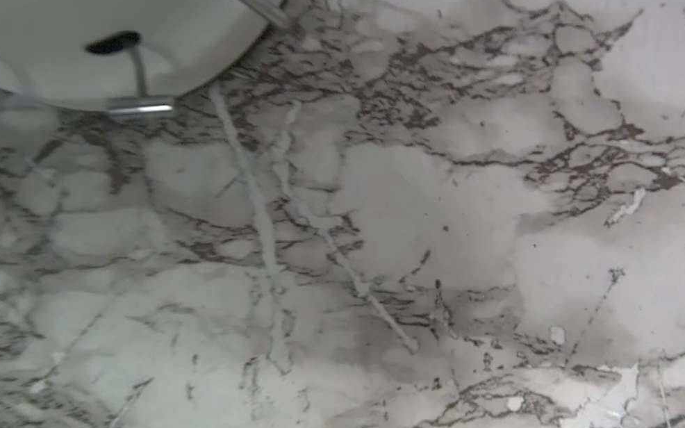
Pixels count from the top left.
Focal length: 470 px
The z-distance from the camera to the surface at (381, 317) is 14.5 centimetres.
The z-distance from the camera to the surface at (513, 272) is 13.5 centimetres.
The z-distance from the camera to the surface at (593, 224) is 12.9 centimetres.
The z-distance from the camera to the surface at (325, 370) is 14.9 centimetres.
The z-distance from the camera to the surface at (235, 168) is 15.7 centimetres.
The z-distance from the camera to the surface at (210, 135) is 15.9 centimetres.
